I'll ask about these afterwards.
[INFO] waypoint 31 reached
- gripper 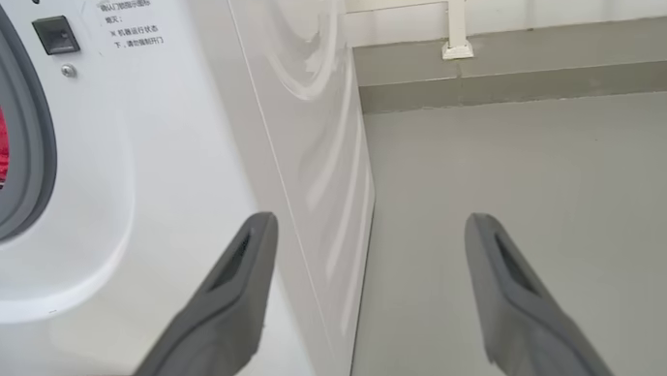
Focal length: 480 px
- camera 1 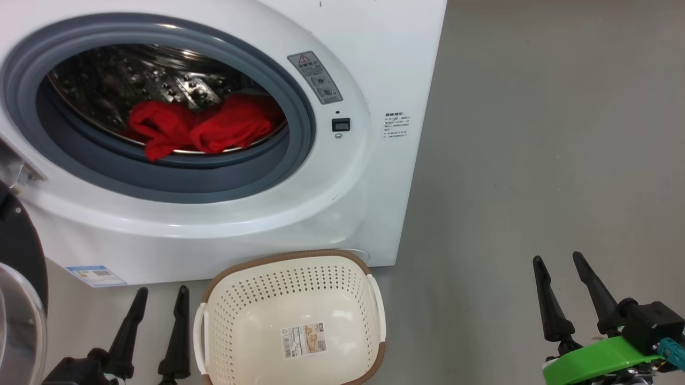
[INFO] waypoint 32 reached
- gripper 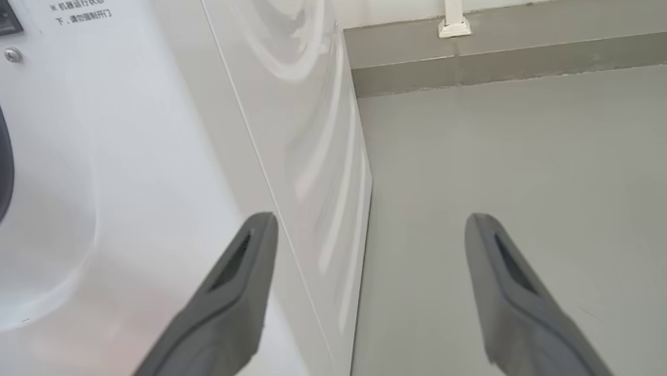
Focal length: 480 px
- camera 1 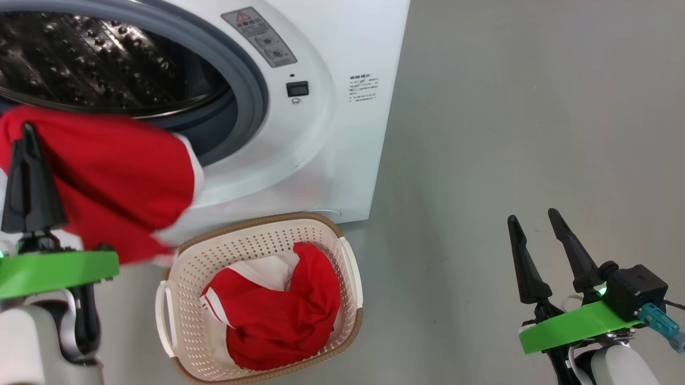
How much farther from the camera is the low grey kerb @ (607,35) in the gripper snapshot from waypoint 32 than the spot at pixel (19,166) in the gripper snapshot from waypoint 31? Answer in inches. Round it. 22 in.
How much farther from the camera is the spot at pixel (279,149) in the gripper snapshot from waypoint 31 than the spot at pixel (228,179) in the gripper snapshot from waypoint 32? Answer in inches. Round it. 3 in.
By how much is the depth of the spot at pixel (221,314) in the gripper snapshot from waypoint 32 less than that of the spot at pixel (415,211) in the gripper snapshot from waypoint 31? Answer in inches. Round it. 29 in.
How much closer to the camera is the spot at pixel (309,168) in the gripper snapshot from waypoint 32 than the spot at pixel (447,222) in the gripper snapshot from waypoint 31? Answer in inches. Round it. 13 in.
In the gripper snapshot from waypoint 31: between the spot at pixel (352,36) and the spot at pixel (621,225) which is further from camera The spot at pixel (352,36).
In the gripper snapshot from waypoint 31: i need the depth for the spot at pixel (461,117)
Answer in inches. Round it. 40 in.
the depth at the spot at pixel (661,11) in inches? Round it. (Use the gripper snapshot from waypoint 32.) 37 in.
